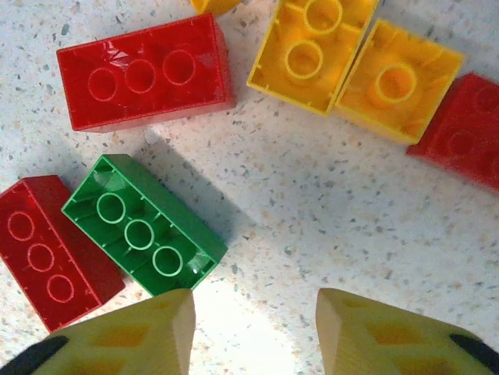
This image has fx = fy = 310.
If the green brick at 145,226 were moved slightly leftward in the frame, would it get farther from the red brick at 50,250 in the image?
no
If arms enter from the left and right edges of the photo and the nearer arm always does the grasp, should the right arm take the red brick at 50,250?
no
